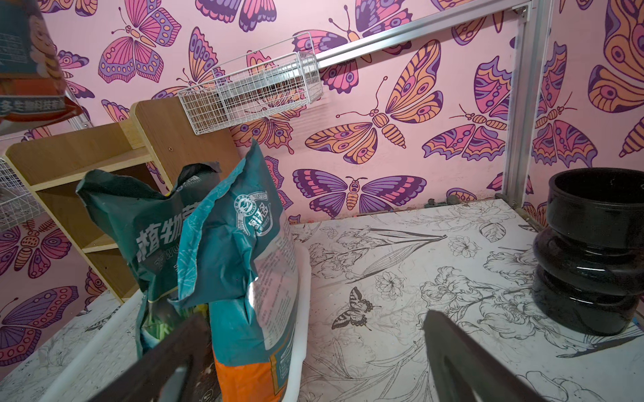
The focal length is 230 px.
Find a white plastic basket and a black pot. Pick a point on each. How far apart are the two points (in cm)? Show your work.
White plastic basket: at (273, 87), depth ≈ 57.6 cm
Black pot: at (582, 204), depth ≈ 24.4 cm
Difference across the image ≈ 47.9 cm
Depth difference = 57.6 - 24.4 = 33.2 cm
Distance = √(difference across the image² + depth difference²) = √(47.9² + 33.2²) = 58.3 cm
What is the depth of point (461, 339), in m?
0.07
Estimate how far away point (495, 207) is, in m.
0.54
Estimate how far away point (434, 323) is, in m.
0.09
